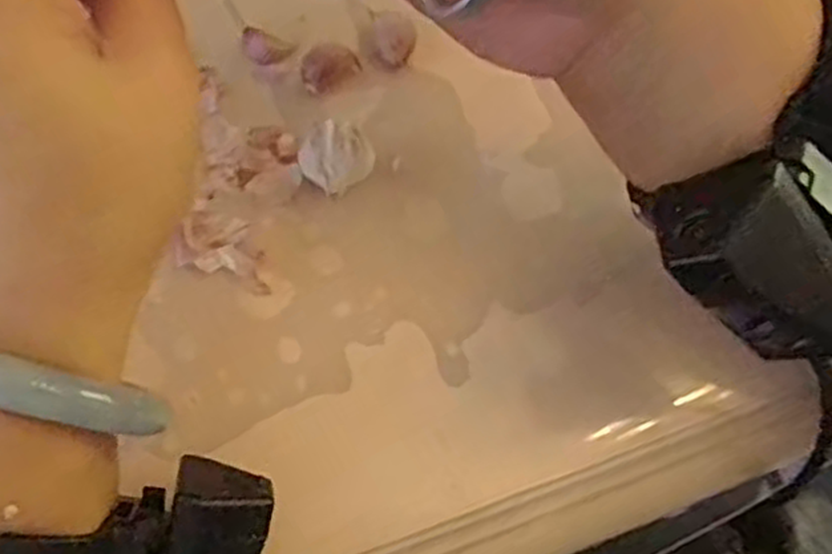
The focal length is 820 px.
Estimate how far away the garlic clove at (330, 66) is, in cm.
33.5
